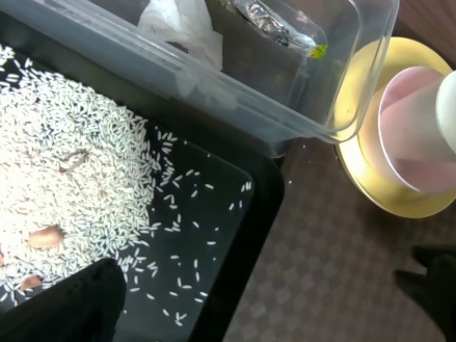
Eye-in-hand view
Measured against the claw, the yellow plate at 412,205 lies right.
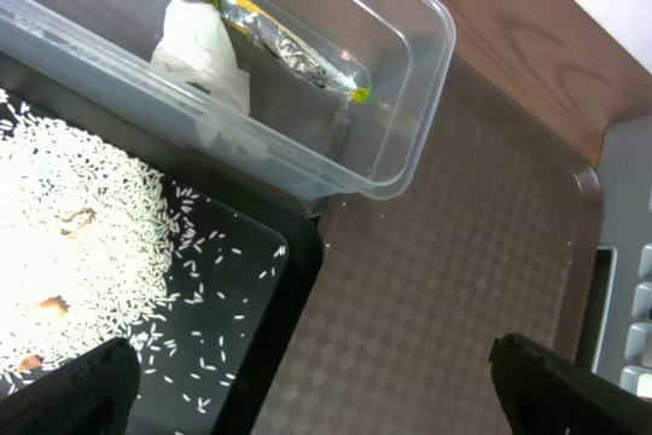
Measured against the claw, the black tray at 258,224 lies left.
